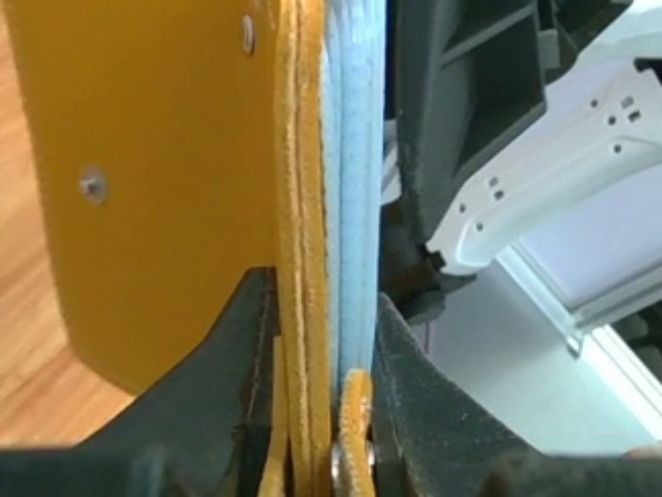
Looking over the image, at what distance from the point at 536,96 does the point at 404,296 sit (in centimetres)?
45.5

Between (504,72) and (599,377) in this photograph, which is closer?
(504,72)

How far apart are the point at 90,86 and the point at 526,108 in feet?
0.332

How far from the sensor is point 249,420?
0.289ft

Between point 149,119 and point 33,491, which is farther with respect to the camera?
point 149,119

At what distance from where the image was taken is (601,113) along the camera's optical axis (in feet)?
1.826

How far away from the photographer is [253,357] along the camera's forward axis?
0.106 meters

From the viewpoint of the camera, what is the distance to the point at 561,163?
576 millimetres

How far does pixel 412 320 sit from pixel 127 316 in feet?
1.722

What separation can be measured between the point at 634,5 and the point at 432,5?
229 mm

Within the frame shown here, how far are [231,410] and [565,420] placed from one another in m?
0.882

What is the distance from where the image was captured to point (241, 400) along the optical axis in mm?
93

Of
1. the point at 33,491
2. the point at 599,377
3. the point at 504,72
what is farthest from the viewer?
the point at 599,377

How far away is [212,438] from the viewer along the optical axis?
82 mm

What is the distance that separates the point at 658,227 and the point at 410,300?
398 millimetres

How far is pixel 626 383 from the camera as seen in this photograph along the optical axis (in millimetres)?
1029

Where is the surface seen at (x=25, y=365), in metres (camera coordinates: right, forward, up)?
(-0.191, 0.557, -0.073)

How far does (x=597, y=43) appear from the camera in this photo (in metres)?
0.367

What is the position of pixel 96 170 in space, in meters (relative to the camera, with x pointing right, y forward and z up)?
(-0.041, 0.155, 0.014)

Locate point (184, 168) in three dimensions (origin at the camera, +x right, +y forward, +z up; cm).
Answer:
(-2.4, 14.6, 1.4)

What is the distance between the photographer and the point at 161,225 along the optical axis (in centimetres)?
15.4

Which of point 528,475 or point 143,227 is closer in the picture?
point 528,475

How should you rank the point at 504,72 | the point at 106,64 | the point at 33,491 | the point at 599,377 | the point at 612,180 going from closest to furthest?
the point at 33,491
the point at 106,64
the point at 504,72
the point at 612,180
the point at 599,377
